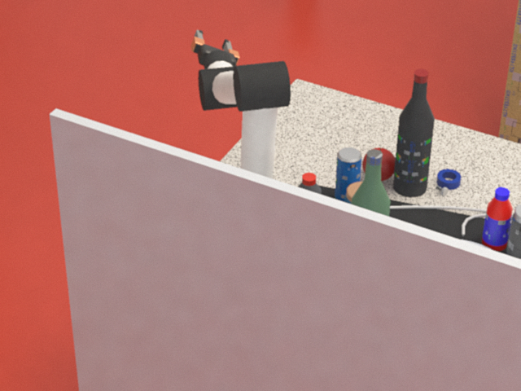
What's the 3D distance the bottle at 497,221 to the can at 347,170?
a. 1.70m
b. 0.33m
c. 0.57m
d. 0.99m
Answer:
b
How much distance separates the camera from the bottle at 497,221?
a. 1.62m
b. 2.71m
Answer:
b
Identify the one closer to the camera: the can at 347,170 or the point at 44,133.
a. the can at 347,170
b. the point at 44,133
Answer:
a
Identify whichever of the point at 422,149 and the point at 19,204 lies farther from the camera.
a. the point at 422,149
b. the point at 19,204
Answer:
b
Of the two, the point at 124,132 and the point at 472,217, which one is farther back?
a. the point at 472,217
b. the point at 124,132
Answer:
a
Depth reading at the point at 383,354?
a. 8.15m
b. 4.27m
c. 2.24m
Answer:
c
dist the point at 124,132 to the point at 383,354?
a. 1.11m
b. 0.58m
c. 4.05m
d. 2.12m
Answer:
b
